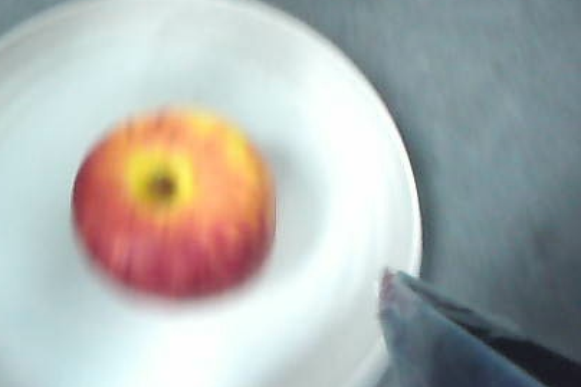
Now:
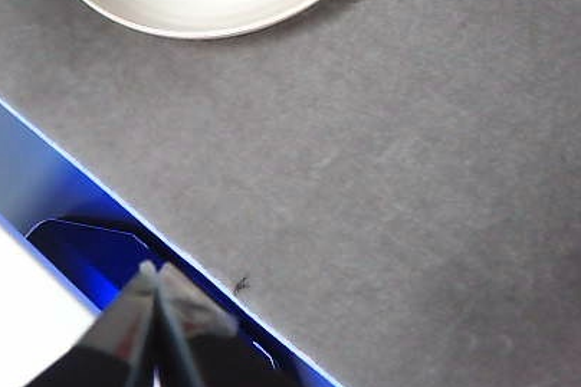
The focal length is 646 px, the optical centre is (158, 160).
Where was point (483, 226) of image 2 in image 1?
out of view
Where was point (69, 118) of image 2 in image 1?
out of view
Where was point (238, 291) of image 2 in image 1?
out of view
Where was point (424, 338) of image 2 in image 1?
out of view
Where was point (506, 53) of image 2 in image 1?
out of view
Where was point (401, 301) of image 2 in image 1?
out of view
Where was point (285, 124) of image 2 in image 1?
out of view
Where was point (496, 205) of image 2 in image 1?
out of view
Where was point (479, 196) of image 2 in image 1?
out of view
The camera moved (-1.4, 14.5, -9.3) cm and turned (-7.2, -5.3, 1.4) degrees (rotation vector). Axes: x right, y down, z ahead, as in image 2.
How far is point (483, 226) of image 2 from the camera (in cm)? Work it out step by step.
Match in image 1: out of view, so can't triangulate
Estimated depth ≈ 29.1 cm
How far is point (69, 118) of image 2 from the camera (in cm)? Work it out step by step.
Match in image 1: out of view, so can't triangulate
Estimated depth ≈ 35.2 cm
